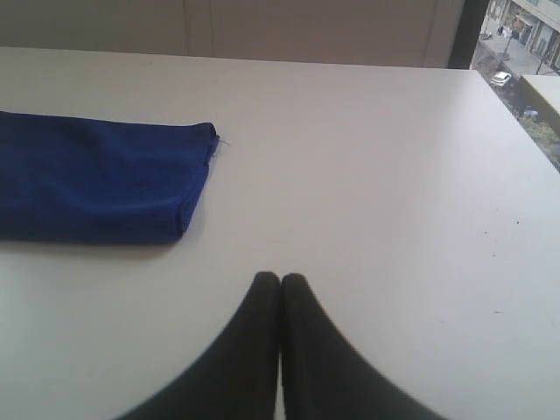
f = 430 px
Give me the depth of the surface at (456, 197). 415 mm from the camera.
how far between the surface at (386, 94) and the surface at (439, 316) Around 376 mm, point to point.
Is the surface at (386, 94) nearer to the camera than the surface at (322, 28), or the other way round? The surface at (386, 94) is nearer.
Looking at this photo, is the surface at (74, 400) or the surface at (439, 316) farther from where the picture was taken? The surface at (439, 316), I'd say.
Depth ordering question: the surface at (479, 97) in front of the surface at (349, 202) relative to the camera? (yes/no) no
